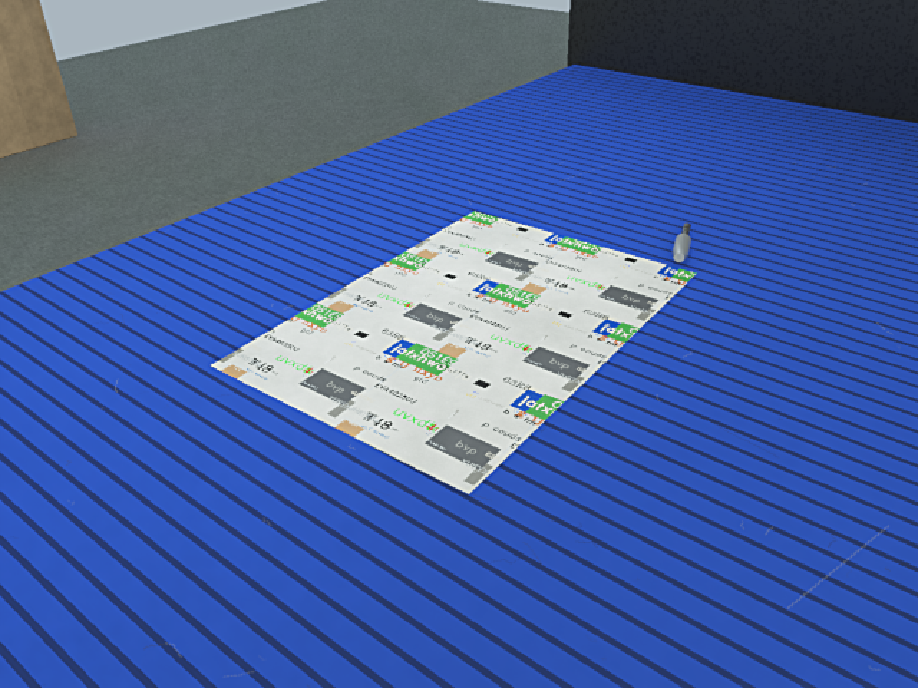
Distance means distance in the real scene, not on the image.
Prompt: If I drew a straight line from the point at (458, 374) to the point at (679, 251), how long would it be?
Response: 22.5 cm

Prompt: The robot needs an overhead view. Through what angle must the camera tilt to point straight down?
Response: 57°

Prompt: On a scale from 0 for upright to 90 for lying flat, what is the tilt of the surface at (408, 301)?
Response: 90°

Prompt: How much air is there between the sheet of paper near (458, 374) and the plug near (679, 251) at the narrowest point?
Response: 0.6 cm

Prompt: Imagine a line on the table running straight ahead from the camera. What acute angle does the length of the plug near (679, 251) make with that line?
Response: 20°

